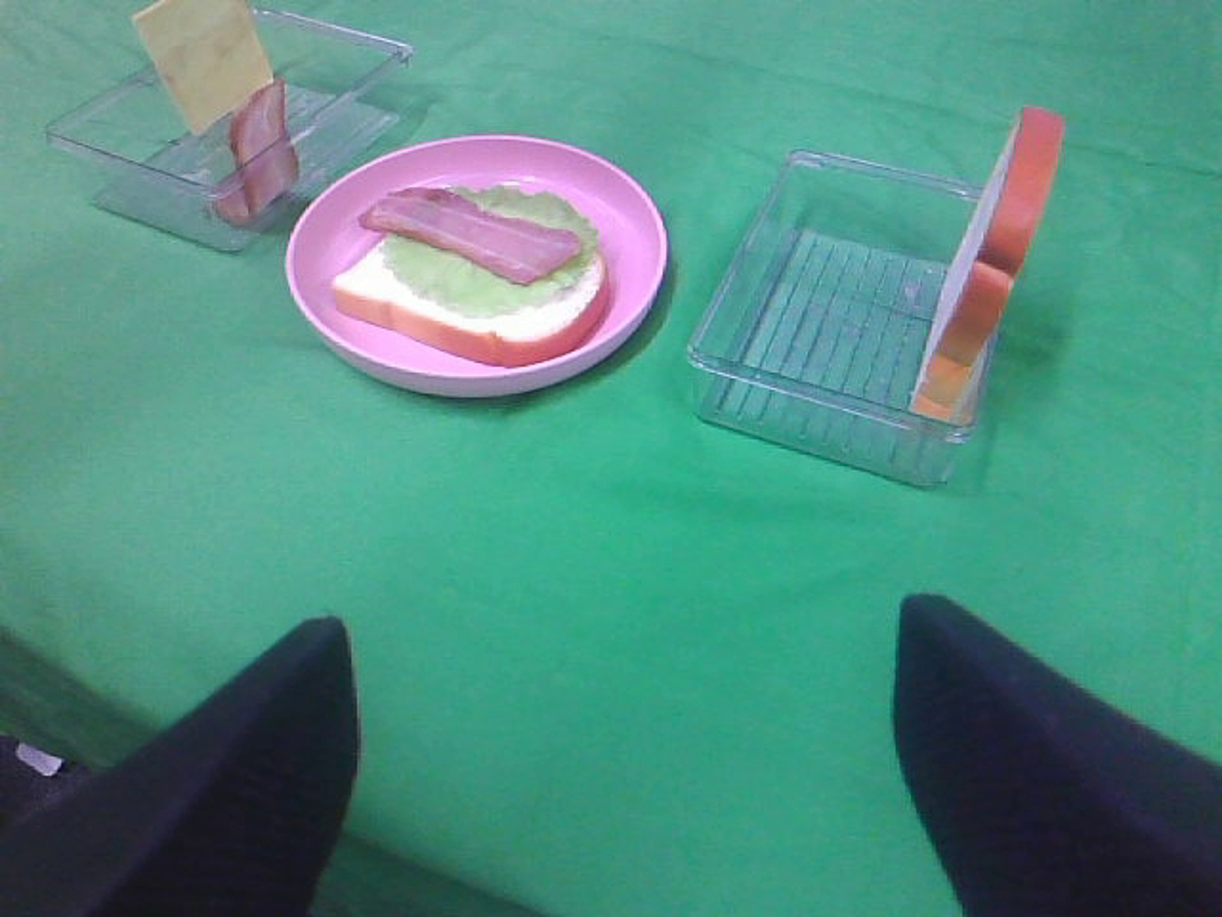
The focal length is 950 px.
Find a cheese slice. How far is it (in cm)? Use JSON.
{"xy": [210, 58], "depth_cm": 56.6}
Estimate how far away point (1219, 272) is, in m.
0.554
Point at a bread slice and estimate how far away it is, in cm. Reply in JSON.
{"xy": [409, 287], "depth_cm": 50.1}
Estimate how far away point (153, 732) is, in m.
0.385
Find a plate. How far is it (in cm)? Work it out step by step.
Position in the image: (329, 239)
Endpoints: (287, 266), (663, 266)
Size in pixels = 663 - 287 = 376 px
Physical size ≈ 20.1 cm
Depth = focal length × physical size / size in pixels = 950 × 20.1 / 376 = 50.8 cm
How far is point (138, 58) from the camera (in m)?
0.705
